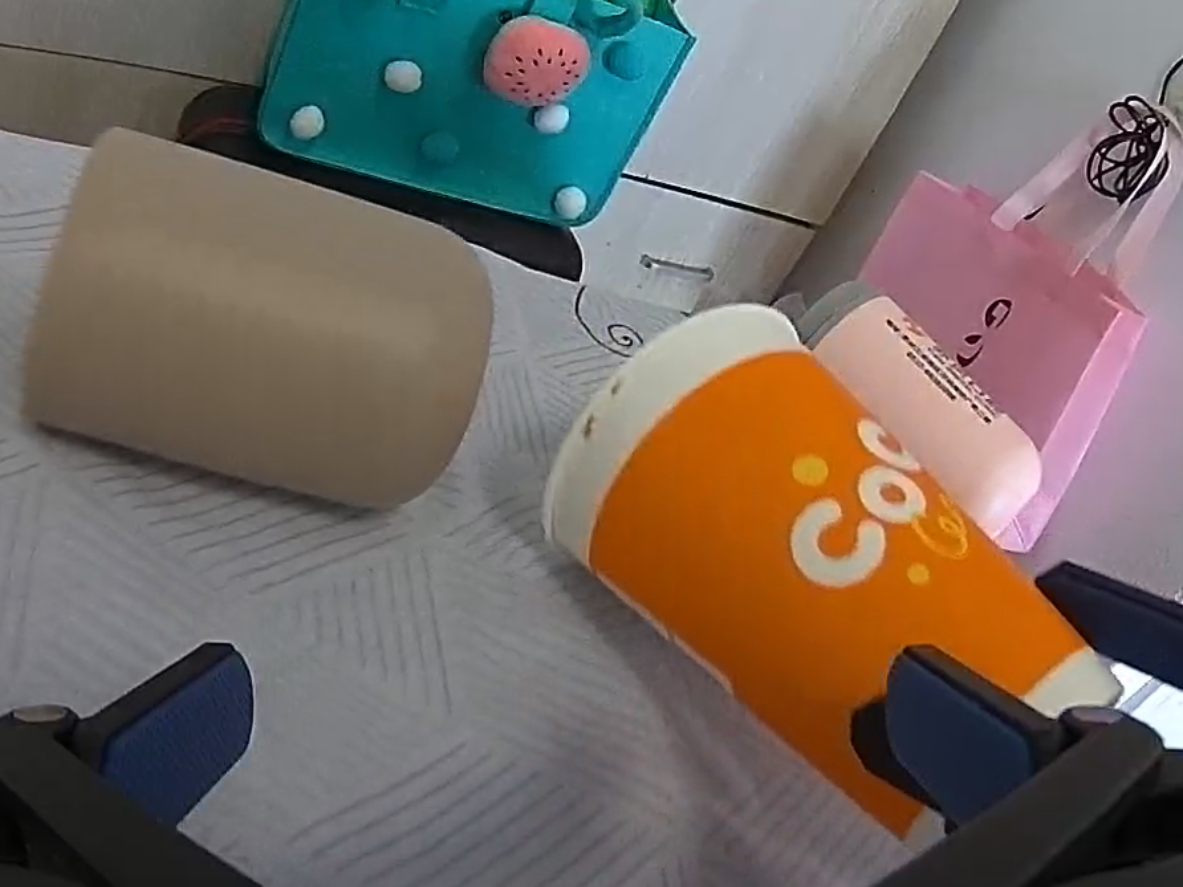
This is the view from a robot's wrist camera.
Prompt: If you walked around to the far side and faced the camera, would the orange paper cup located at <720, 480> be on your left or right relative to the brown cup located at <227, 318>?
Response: Left.

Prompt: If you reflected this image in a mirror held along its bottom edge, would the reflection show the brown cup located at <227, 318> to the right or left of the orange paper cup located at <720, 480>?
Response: Left.

